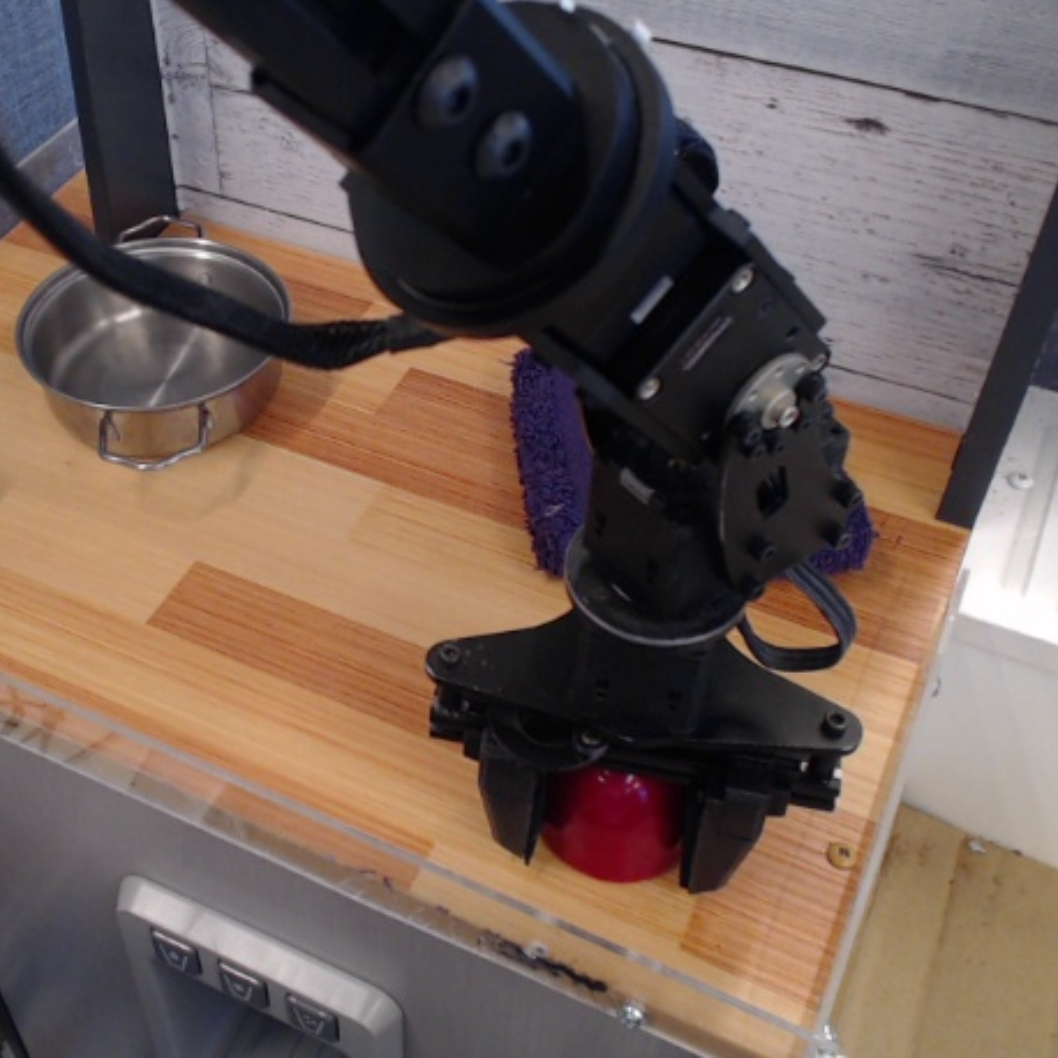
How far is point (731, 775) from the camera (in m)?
0.341
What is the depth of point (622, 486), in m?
0.281
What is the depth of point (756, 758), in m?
0.335
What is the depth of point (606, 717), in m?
0.328
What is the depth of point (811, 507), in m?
0.278
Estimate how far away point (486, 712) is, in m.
0.349
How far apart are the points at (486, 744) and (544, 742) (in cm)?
1.7
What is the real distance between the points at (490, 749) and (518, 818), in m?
0.029
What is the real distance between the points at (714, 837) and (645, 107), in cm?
21.5
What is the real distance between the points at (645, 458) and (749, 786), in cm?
10.0
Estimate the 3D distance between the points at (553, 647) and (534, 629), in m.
0.007
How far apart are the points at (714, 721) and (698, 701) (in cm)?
1.6
